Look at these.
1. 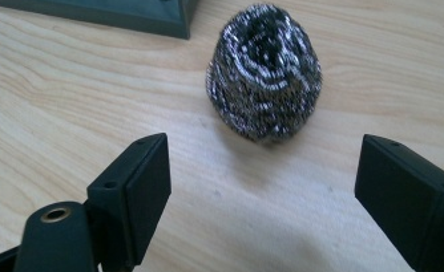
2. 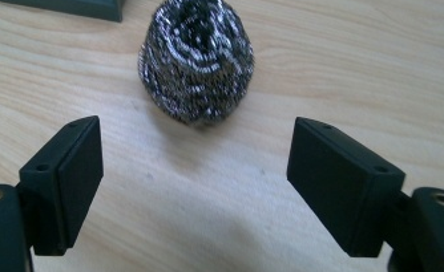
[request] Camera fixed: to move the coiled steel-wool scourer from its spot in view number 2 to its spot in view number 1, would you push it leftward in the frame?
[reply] no
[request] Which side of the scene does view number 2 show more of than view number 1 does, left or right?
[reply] right
